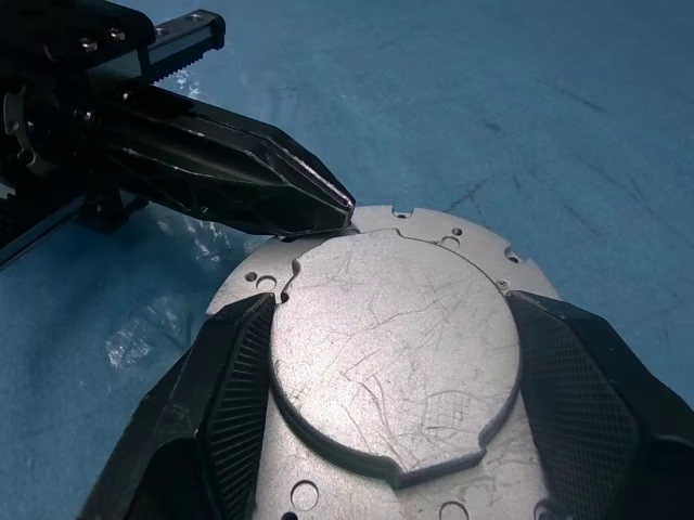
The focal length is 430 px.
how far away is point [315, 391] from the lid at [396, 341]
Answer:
Around 2.1 centimetres.
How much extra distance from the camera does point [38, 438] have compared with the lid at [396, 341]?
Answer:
That's about 2.8 centimetres.
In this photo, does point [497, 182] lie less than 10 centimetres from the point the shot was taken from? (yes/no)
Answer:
no
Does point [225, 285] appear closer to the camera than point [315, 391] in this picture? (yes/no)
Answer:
no
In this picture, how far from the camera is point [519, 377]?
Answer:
It's about 9.0 centimetres away.
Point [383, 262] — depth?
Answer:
I'd say 10.8 centimetres.
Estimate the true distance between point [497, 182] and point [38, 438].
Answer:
Straight line: 19.3 centimetres.
